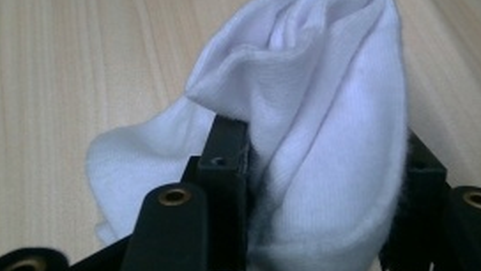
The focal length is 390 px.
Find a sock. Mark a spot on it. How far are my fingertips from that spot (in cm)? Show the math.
Where the fingertips would meet: pixel (297, 128), depth ~ 11.2 cm
Sock: pixel (317, 126), depth ~ 8.6 cm
Forward = object depth - fingertip depth = 8.6 - 11.2 = -2.6 cm
Right of the fingertips ~ 0.2 cm
Down from the fingertips ~ -0.2 cm
Total distance = sqrt(forward**2 + right**2 + down**2) = sqrt((-2.6)**2 + 0.2**2 + (-0.2)**2) = 2.6 cm
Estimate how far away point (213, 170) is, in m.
0.073
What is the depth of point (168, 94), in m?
0.162
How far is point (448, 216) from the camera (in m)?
0.067
